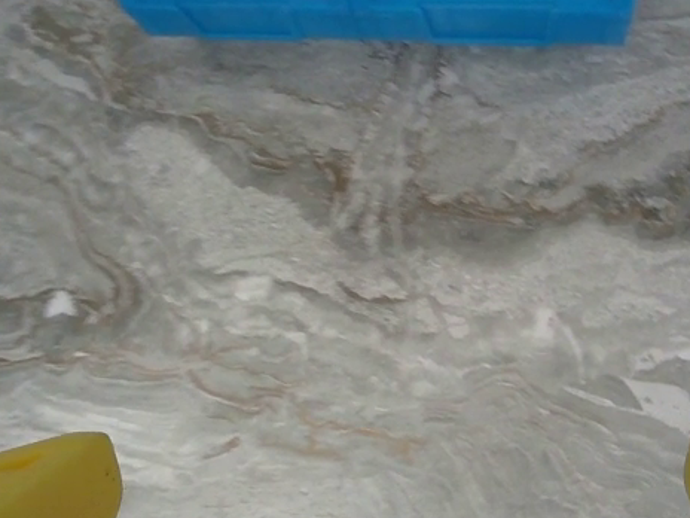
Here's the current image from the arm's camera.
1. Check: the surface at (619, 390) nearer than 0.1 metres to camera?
no
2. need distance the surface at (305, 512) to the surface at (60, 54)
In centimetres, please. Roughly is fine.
37 centimetres
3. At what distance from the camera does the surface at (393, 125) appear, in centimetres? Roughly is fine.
36 centimetres
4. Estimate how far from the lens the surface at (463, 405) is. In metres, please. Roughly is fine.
0.31 metres
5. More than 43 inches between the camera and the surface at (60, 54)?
no
